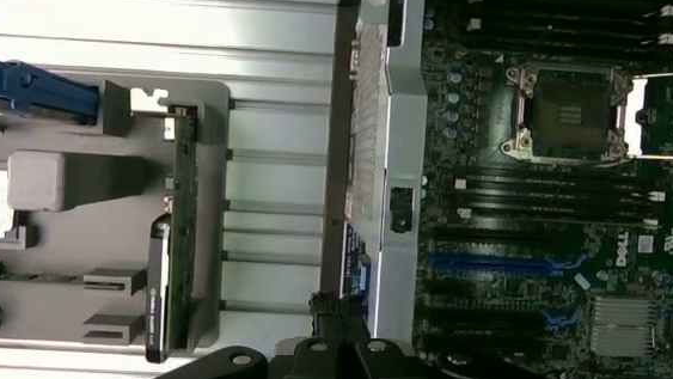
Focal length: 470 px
<question>In a y-up frame laid over the photo, is the y component of the offset vector from the brand name DELL toward the silvery heatsink negative or positive? Return JSON.</question>
<answer>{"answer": "negative"}</answer>
<question>Relative to the brand name DELL, is the camera's pointing error a rightward one? Return JSON.</question>
<answer>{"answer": "no"}</answer>
<question>Which way should the brand name DELL slide to get closer to the centre of the photo, right or left? Return JSON.</question>
<answer>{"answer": "left"}</answer>
